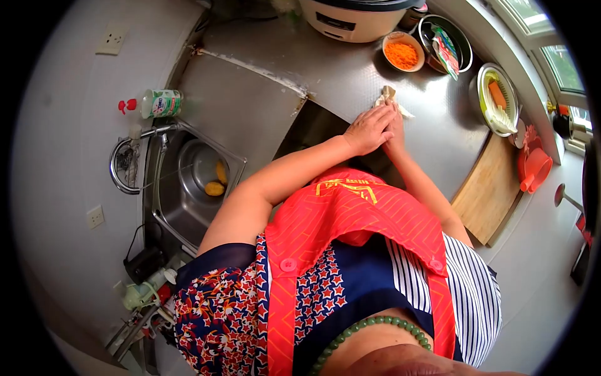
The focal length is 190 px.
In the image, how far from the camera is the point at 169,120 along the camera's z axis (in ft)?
1.987

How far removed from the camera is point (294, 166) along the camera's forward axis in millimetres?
346

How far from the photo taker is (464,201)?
0.504m

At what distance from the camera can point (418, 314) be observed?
123 mm

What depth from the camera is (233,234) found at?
8.96 inches

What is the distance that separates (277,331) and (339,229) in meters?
0.103

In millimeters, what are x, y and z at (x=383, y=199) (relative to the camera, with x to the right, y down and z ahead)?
(110, 18, 257)

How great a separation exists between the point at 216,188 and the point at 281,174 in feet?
2.075

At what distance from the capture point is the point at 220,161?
2.558 feet

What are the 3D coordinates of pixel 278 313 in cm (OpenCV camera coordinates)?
(-2.3, 10.9, 14.0)

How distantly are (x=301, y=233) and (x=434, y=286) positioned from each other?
0.162m

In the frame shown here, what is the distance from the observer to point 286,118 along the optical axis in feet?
1.772

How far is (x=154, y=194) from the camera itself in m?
0.762

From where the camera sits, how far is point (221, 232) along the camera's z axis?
229 millimetres

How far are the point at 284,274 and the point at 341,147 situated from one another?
295 mm

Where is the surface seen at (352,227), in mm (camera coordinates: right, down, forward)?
(39, 33, 154)
